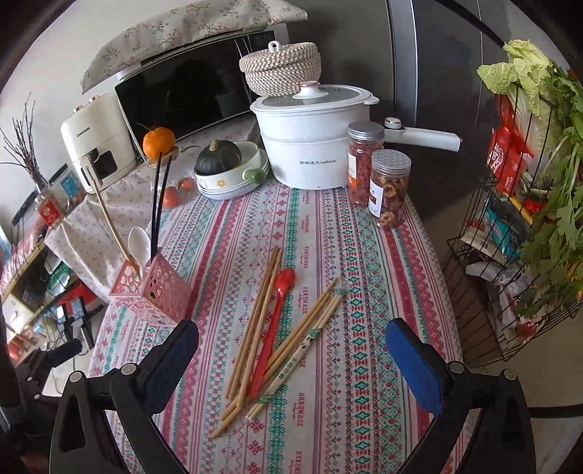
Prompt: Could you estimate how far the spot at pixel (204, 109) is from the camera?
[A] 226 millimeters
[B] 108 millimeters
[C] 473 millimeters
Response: C

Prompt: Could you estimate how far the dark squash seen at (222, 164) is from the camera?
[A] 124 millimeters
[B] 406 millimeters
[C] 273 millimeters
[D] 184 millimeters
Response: B

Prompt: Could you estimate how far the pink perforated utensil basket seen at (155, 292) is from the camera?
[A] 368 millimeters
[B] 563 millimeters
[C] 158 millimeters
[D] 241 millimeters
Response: D

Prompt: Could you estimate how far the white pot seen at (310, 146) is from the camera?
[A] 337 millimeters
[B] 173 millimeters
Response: A

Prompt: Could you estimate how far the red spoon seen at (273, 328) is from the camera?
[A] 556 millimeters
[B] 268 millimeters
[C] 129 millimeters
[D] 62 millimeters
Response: B

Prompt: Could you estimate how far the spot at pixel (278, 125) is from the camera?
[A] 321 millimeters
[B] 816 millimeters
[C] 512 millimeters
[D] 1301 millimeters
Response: A

